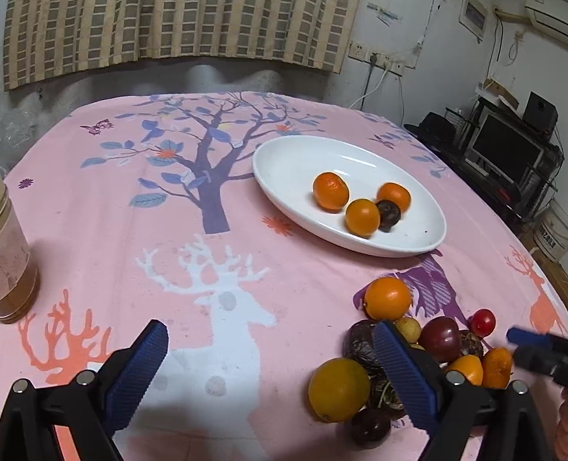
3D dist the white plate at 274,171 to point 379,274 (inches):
7.0
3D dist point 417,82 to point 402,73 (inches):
4.8
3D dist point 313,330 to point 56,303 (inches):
8.0
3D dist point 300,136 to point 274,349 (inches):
12.5
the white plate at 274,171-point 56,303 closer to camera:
point 56,303
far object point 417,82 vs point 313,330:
point 417,82
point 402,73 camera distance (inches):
43.3
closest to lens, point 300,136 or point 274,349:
point 274,349
